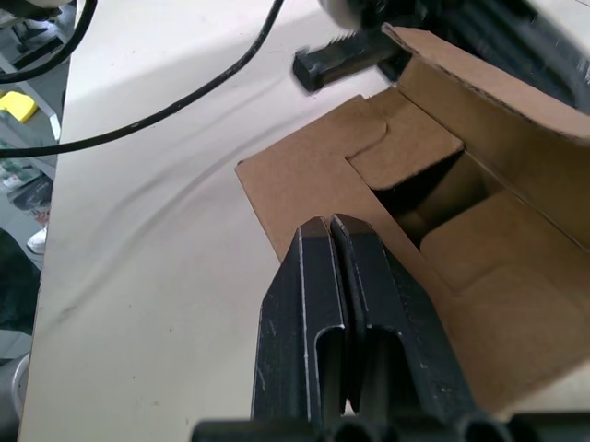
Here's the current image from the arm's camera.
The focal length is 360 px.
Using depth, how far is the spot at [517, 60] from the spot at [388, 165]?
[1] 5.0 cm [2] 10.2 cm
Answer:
[1] 5.0 cm
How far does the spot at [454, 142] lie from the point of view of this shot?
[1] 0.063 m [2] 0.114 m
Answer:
[2] 0.114 m
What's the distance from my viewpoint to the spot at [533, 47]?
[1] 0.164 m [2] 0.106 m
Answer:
[2] 0.106 m
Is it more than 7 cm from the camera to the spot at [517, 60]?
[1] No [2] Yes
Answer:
[2] Yes
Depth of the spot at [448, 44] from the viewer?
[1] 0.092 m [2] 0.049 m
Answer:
[1] 0.092 m
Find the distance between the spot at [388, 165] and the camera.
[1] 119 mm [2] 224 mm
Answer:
[1] 119 mm
